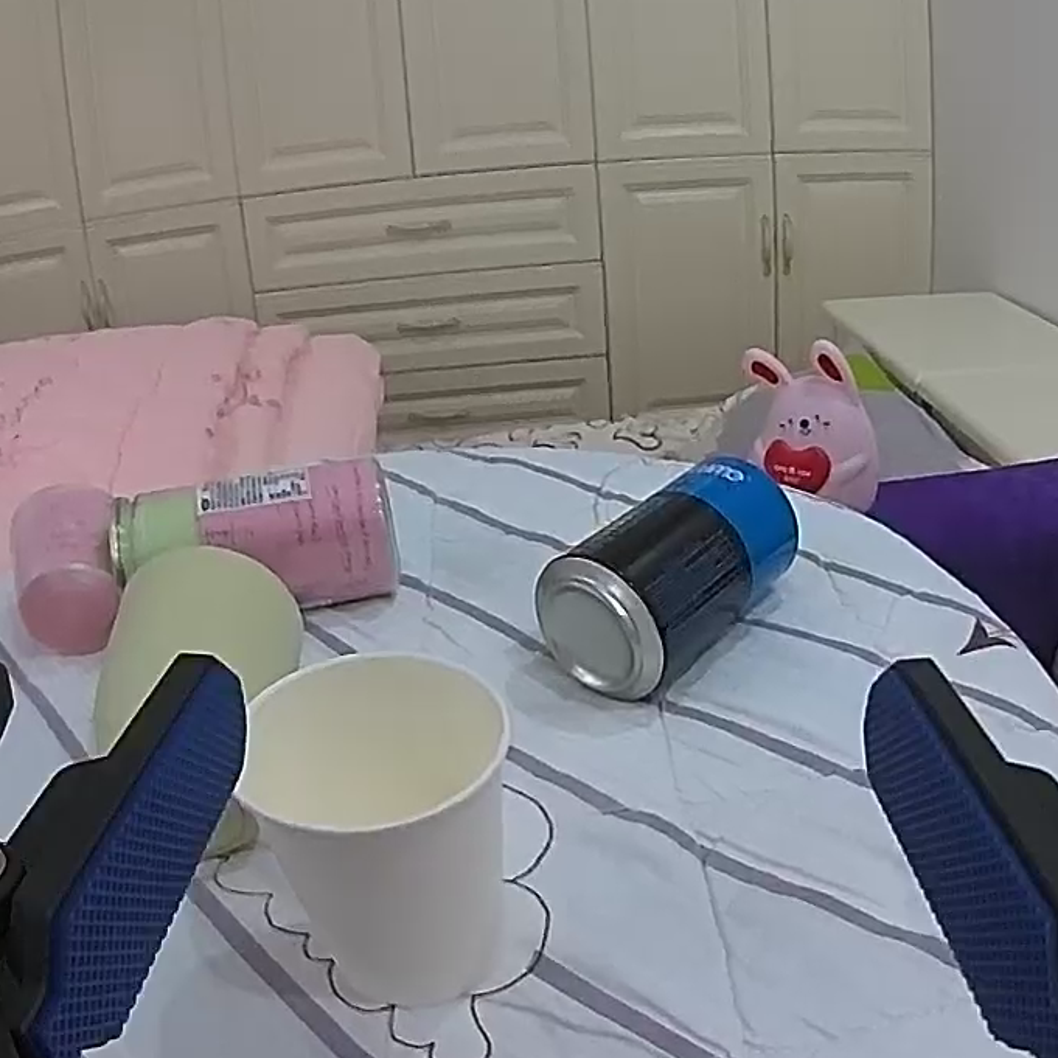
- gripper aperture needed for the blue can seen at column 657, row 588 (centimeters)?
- That'd be about 6.2 centimeters.
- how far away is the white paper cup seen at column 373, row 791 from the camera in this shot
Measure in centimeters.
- The depth is 25.7 centimeters.
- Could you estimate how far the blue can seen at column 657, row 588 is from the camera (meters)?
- It's roughly 0.355 meters from the lens.
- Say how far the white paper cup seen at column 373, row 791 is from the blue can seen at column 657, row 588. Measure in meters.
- 0.140 meters
